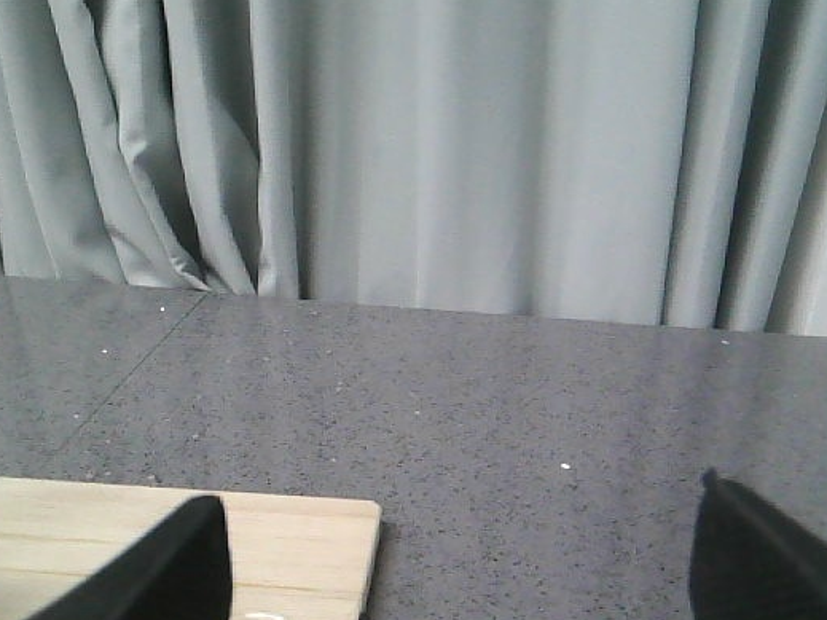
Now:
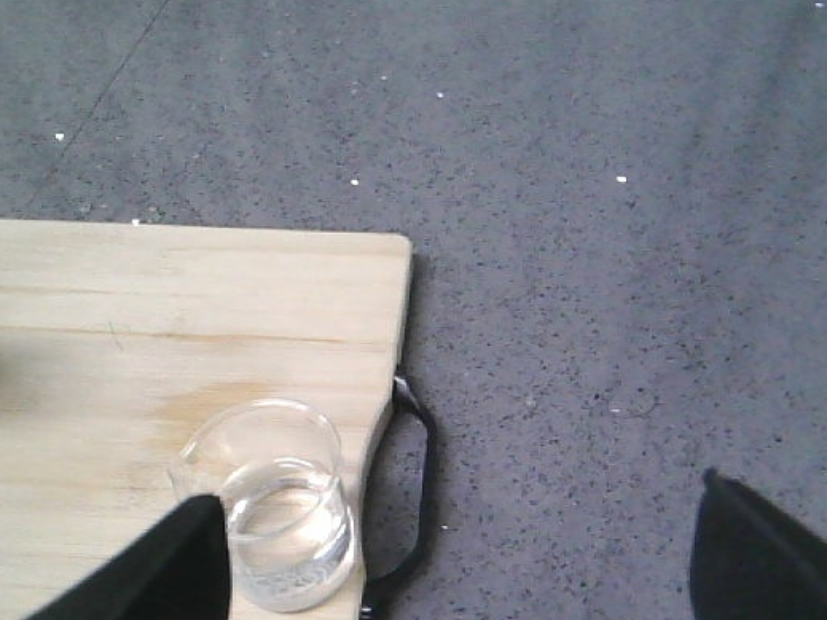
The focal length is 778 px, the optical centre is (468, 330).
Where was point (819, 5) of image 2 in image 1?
[726, 343]
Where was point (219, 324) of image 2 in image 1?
hidden
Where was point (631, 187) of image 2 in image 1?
[574, 473]
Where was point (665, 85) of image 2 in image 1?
[601, 395]
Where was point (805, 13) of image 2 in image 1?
[714, 348]
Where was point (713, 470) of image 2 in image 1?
out of view
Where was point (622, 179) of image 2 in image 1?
[566, 466]
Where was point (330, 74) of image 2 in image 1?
[319, 375]
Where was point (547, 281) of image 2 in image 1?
[500, 547]
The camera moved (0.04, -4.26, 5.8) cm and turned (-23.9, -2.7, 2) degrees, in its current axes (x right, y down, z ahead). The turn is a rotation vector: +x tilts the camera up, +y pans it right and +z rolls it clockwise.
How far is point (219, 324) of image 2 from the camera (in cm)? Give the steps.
Match in image 1: hidden, so can't triangulate
Estimated depth ≈ 35.2 cm
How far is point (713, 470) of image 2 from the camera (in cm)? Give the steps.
Match in image 1: out of view, so can't triangulate
Estimated depth ≈ 32.3 cm
